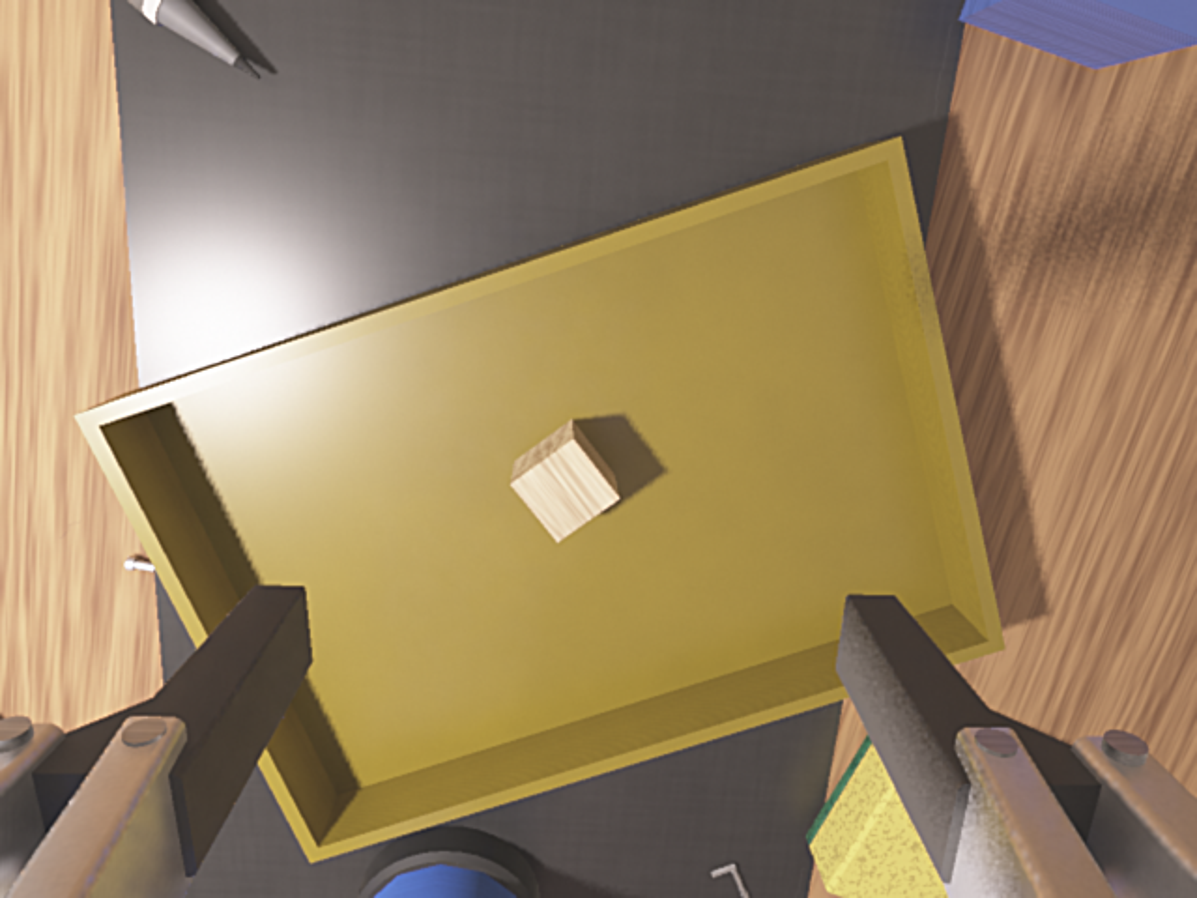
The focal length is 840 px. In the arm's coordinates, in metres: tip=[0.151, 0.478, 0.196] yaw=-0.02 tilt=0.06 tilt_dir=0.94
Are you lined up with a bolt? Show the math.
Bolt: at (139, 564)
Where the gripper would land: (564, 370)
Error right in the image: about -0.181 m
Error up in the image: about -0.087 m
Image right, in the arm's axes = (cos(yaw), sin(yaw)) = (cos(-0.02), sin(-0.02)) = (1.000, -0.020)
Image up, in the arm's axes = (-sin(yaw), cos(yaw)) = (0.020, 1.000)
Move = error right * image right + error up * image up = -0.181 * (1.000, -0.020) + (-0.087) * (0.020, 1.000) = (-0.183, -0.083) m
New position = tip + move = (0.151, 0.478) + (-0.183, -0.083) = (-0.032, 0.395) m
Distance to move = sqrt((-0.183)^2 + (-0.083)^2) = 0.201 m
Lined up (within 0.02 m)? 0.201 >= 0.02, so no
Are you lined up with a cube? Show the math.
Cube: at (563, 481)
Where the gripper would land: (564, 370)
Error right in the image: about 0.000 m
Error up in the image: about -0.038 m
Image right, in the arm's axes = (cos(yaw), sin(yaw)) = (cos(-0.02), sin(-0.02)) = (1.000, -0.020)
Image up, in the arm's axes = (-sin(yaw), cos(yaw)) = (0.020, 1.000)
Move = error right * image right + error up * image up = 0.000 * (1.000, -0.020) + (-0.038) * (0.020, 1.000) = (-0.001, -0.038) m
New position = tip + move = (0.151, 0.478) + (-0.001, -0.038) = (0.150, 0.440) m
Distance to move = sqrt((-0.001)^2 + (-0.038)^2) = 0.038 m
Lined up (within 0.02 m)? 0.038 >= 0.02, so no
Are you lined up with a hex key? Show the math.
Hex key: at (735, 874)
Where the gripper would land: (564, 370)
Error right in the image: about 0.089 m
Error up in the image: about -0.257 m
Image right, in the arm's axes = (cos(yaw), sin(yaw)) = (cos(-0.02), sin(-0.02)) = (1.000, -0.020)
Image up, in the arm's axes = (-sin(yaw), cos(yaw)) = (0.020, 1.000)
Move = error right * image right + error up * image up = 0.089 * (1.000, -0.020) + (-0.257) * (0.020, 1.000) = (0.084, -0.259) m
New position = tip + move = (0.151, 0.478) + (0.084, -0.259) = (0.235, 0.219) m
Distance to move = sqrt(0.084^2 + (-0.259)^2) = 0.272 m
Lined up (within 0.02 m)? 0.272 >= 0.02, so no
